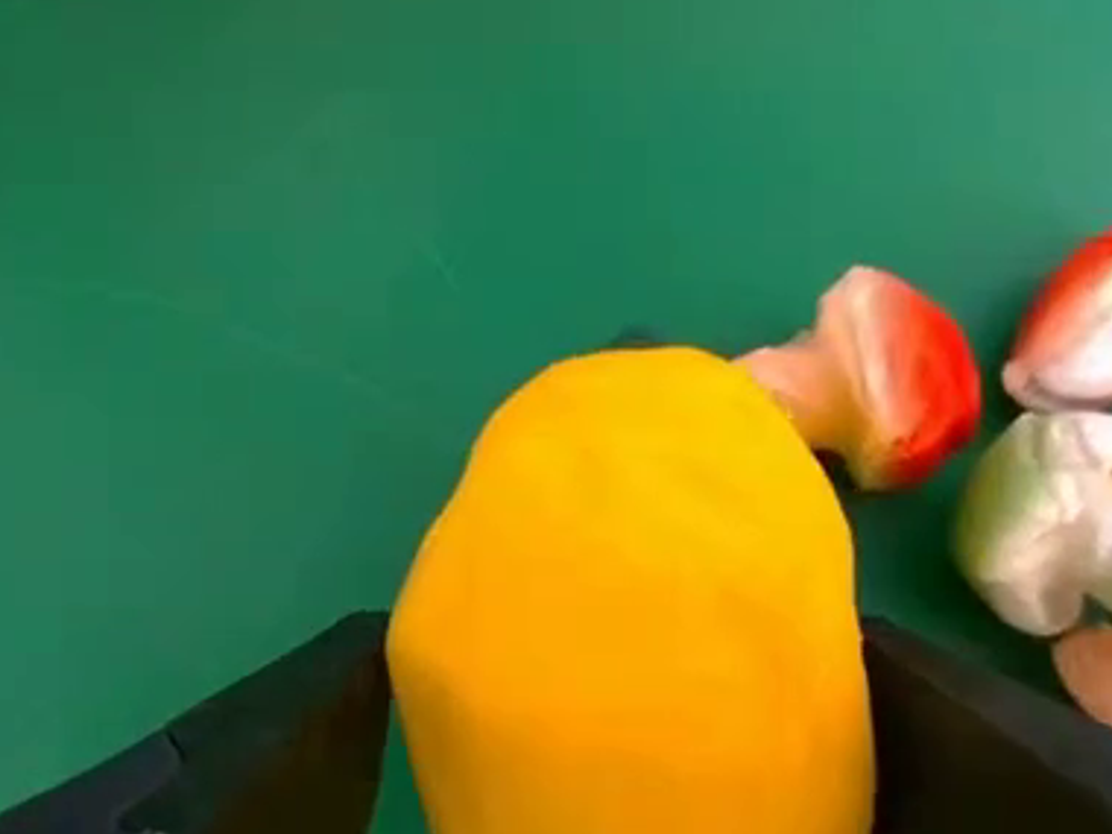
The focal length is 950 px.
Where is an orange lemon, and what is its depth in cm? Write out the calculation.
Location: (633, 686)
Endpoints: (398, 704), (861, 657)
Span in the image = √((861 − 398)² + (704 − 657)²) = 465 px
Actual span ≈ 4.4 cm
Depth = focal length × actual span / span in the image = 950 × 4.4 / 465 = 9.0 cm
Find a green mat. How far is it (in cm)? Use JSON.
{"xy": [36, 390], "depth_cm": 13.0}
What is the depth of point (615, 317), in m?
0.134
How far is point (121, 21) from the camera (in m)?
0.138
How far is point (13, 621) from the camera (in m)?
0.125
